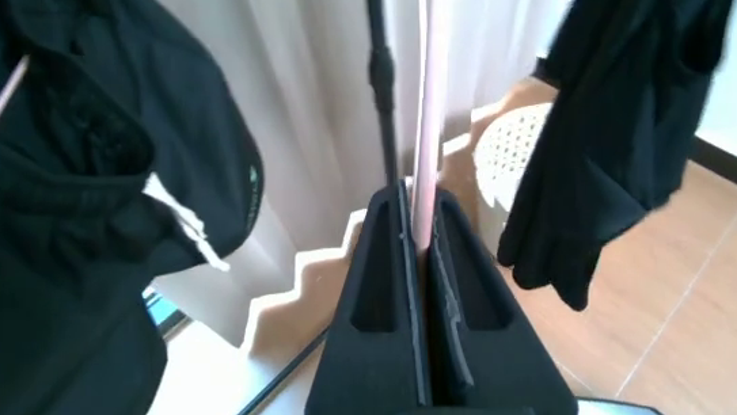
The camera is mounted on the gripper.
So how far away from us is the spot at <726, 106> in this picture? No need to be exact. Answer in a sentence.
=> Measured from the camera, the spot at <726, 106> is 1257 mm away.
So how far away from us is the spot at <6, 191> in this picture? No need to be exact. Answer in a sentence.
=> Measured from the camera, the spot at <6, 191> is 274 mm away.
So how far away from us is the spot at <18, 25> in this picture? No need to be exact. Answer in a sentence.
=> Measured from the camera, the spot at <18, 25> is 325 mm away.
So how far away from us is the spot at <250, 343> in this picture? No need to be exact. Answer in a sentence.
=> Measured from the camera, the spot at <250, 343> is 1257 mm away.
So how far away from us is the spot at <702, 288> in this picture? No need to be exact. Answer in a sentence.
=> Measured from the camera, the spot at <702, 288> is 1189 mm away.
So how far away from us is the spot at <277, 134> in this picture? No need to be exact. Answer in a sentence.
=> Measured from the camera, the spot at <277, 134> is 876 mm away.
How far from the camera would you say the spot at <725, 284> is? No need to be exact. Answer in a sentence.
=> From where the picture was taken, the spot at <725, 284> is about 1186 mm away.
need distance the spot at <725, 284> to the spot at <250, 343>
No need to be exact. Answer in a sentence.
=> The distance of the spot at <725, 284> from the spot at <250, 343> is about 1329 mm.
